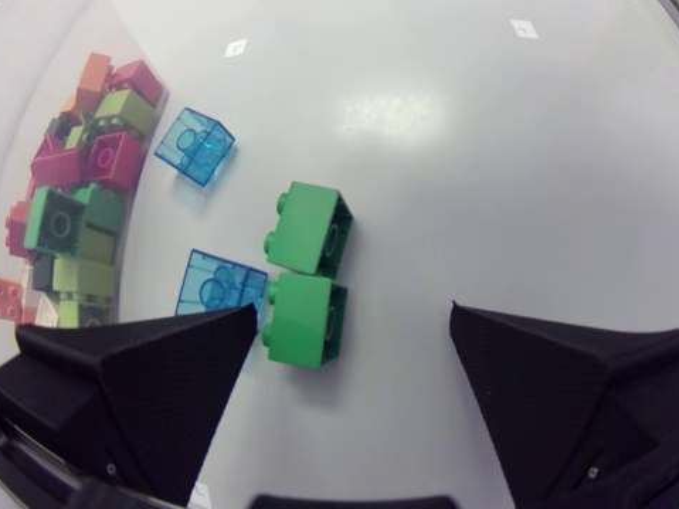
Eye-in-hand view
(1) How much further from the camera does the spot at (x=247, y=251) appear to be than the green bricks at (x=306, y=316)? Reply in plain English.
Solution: Close to 4.3 cm.
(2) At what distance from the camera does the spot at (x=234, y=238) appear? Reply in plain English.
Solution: Approximately 15.2 cm.
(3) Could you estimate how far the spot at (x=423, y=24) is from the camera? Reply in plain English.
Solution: Estimated at 15.6 cm.
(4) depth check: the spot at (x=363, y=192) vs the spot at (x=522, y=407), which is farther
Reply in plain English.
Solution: That would be the spot at (x=363, y=192).
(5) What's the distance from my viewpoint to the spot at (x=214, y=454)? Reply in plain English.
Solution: The depth is 13.4 cm.
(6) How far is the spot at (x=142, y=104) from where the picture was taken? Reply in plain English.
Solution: Roughly 16.1 cm.
